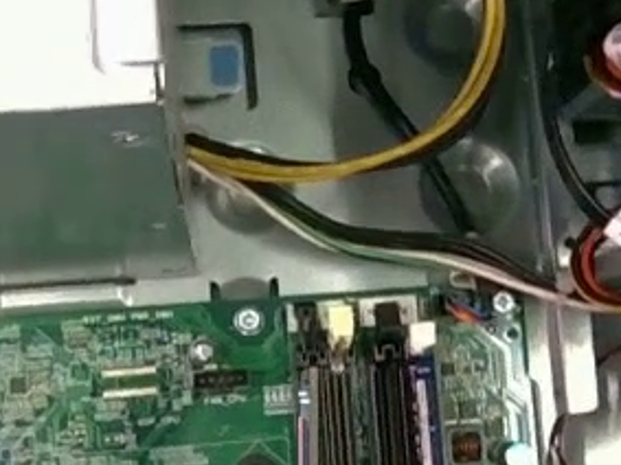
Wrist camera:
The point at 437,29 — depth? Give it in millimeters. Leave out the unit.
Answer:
279
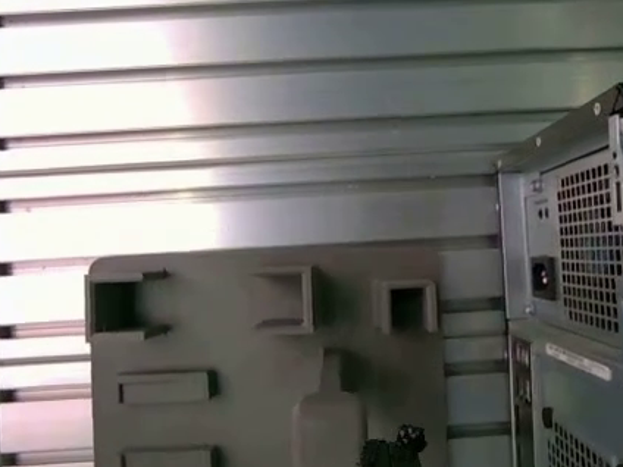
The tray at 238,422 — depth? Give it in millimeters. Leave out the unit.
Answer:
361
